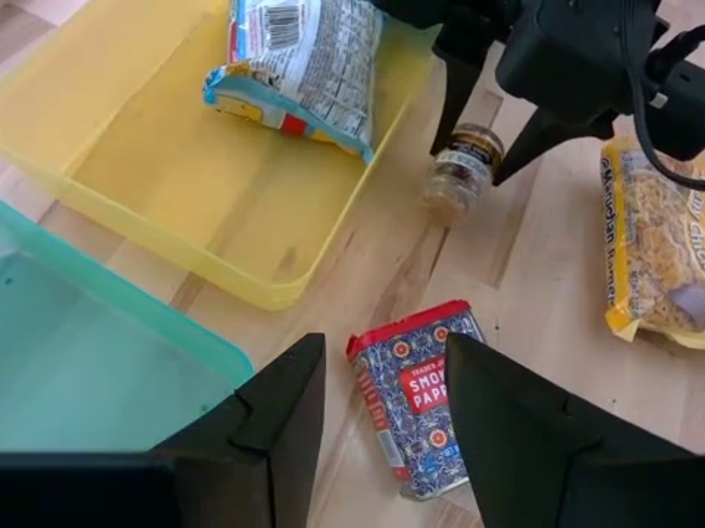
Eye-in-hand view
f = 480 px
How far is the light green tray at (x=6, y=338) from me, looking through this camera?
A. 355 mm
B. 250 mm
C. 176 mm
B.
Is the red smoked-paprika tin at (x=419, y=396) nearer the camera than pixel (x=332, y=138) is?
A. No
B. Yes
B.
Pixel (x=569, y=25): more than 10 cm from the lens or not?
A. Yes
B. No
A.
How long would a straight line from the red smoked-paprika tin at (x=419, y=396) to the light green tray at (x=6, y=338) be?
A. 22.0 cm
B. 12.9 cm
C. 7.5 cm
A.
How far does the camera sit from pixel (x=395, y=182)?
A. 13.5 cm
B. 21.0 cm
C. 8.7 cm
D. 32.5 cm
D.
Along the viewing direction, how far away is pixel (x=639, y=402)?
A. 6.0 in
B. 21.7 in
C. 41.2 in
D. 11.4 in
D.
